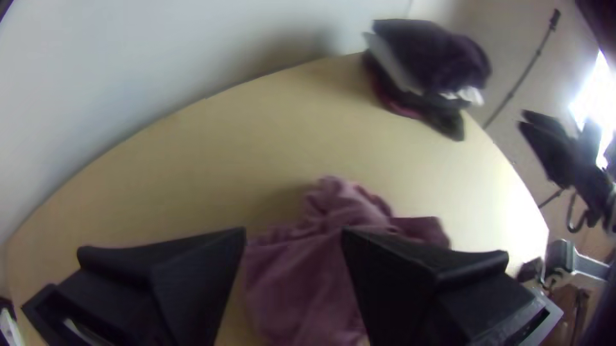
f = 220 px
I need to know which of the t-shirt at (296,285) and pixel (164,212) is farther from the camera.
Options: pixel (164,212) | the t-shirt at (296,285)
pixel (164,212)

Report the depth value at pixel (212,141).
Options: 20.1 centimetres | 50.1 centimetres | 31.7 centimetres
31.7 centimetres

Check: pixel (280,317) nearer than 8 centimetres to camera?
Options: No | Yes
No

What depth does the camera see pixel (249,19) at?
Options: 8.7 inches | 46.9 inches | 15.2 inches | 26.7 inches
15.2 inches

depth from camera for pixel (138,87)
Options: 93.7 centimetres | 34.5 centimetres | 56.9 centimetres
34.5 centimetres

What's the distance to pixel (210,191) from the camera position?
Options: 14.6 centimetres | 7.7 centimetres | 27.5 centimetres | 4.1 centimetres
27.5 centimetres

